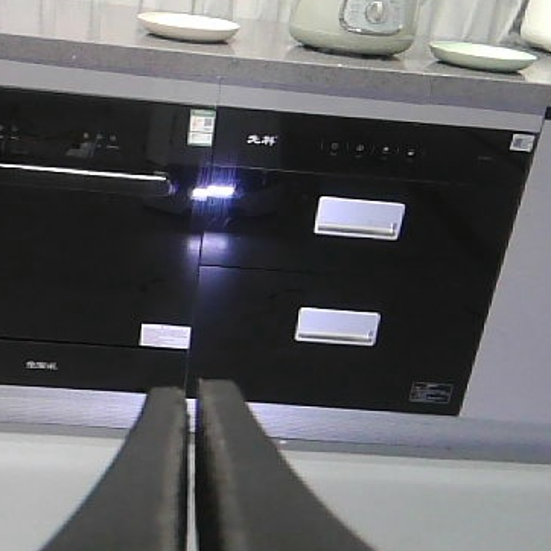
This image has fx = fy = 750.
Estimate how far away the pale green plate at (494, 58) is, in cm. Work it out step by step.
Real size ≈ 17.7 cm
Endpoints: (432, 51), (531, 63)
Size in pixels = √((531 − 432)² + (63 − 51)²) = 100 px
Depth = focal length × real size ÷ size in pixels = 750 × 17.7 ÷ 100 = 132.8 cm
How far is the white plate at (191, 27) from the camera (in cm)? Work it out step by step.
Real size ≈ 18.0 cm
Endpoints: (140, 23), (237, 32)
Size in pixels = √((237 − 140)² + (32 − 23)²) = 97 px
Depth = focal length × real size ÷ size in pixels = 750 × 18.0 ÷ 97 = 139.2 cm
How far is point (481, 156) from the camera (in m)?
1.38
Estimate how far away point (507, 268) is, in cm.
147.3
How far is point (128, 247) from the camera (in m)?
1.43
